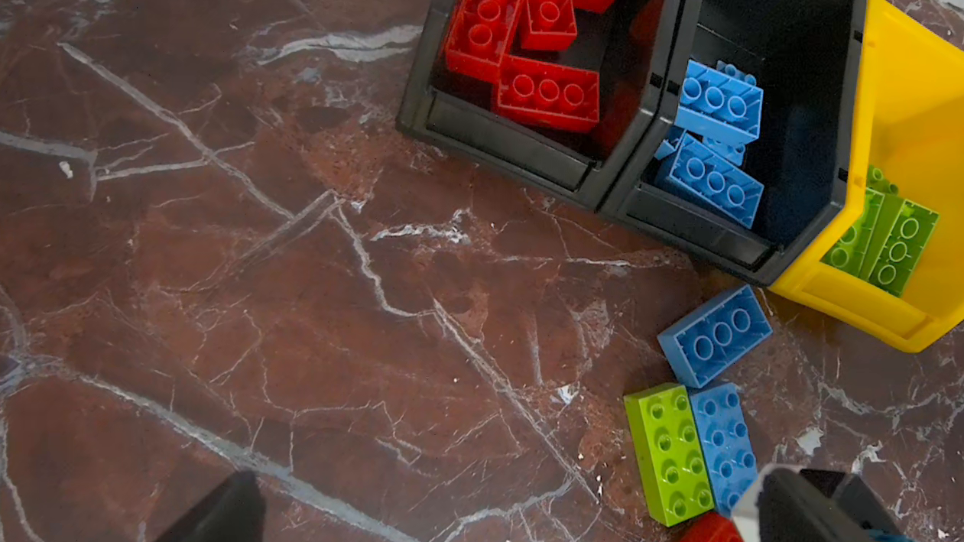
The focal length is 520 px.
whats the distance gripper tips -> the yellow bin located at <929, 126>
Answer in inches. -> 17 inches
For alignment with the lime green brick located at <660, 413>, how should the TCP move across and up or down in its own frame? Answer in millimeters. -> Right: 84 millimeters, down: 139 millimeters
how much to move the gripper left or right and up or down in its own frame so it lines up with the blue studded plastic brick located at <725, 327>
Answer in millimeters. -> Right: 131 millimeters, down: 114 millimeters
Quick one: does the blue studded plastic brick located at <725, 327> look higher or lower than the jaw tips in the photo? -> Higher
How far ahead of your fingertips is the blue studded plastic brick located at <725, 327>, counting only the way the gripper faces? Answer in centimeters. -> 19 centimeters
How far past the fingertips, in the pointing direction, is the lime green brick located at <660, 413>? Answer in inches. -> 6 inches
